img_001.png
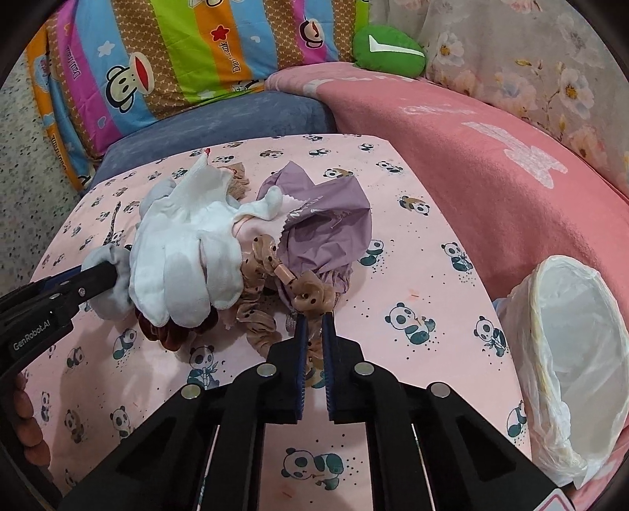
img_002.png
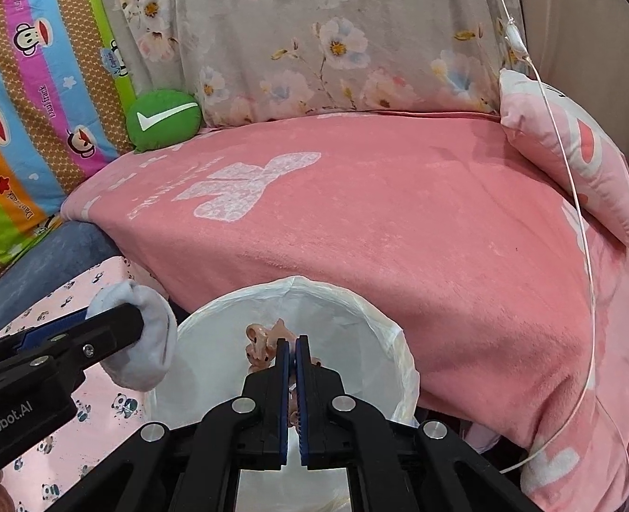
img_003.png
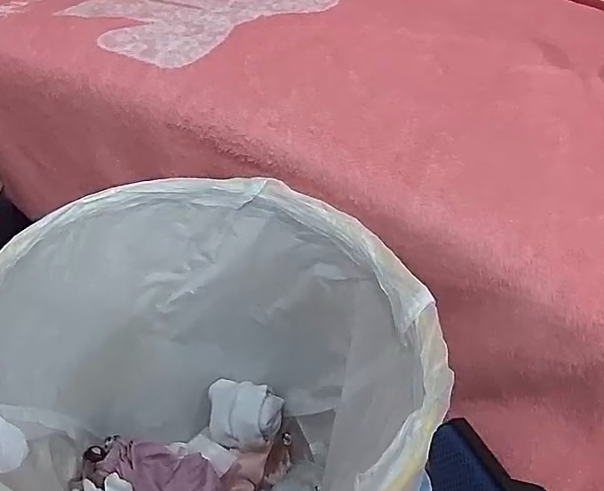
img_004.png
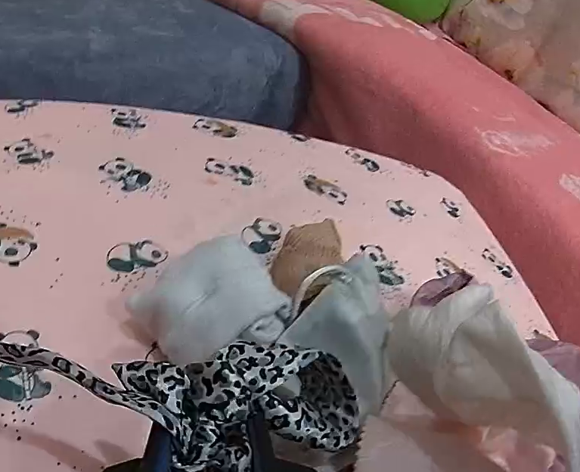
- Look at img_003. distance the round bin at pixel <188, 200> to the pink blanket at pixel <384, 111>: 15.5 centimeters
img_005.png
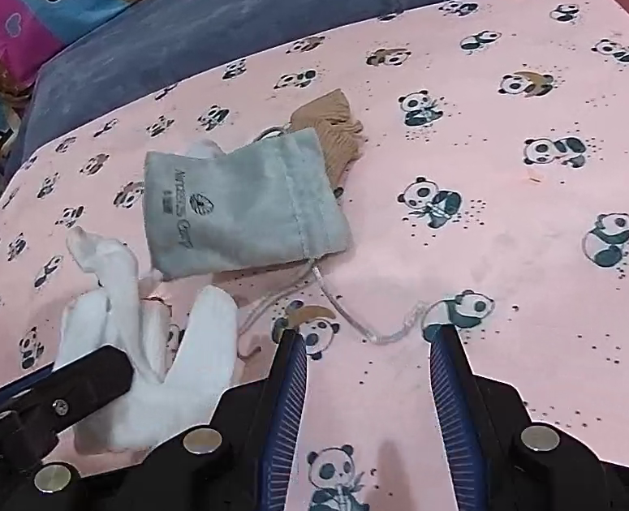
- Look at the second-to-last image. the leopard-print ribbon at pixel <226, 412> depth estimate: 10.9 centimeters
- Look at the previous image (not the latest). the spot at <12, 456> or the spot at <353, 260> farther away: the spot at <353, 260>
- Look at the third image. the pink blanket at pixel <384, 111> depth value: 38.8 centimeters
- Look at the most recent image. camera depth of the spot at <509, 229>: 22.4 centimeters
